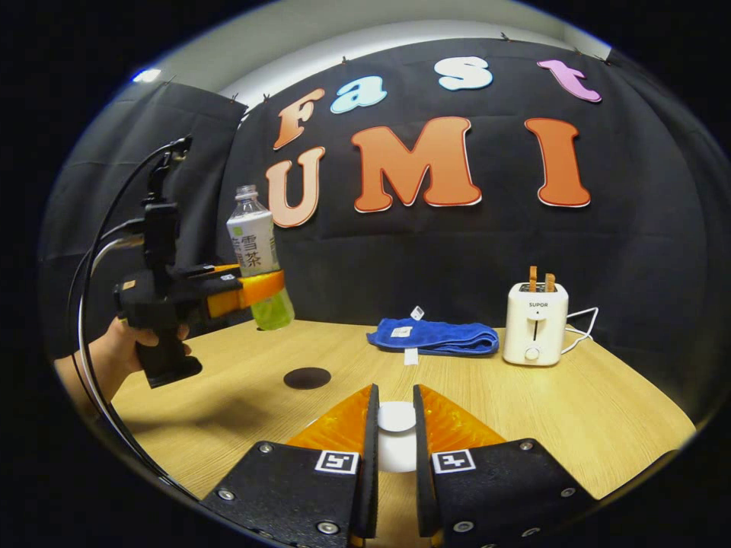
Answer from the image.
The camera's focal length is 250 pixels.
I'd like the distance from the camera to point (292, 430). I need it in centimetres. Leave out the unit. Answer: 25.8
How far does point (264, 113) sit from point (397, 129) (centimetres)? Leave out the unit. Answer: 85.7
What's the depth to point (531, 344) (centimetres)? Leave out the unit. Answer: 34.7
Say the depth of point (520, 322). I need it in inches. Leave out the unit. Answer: 14.4
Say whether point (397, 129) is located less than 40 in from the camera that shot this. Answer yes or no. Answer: yes
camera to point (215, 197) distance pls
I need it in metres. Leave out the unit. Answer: 0.978
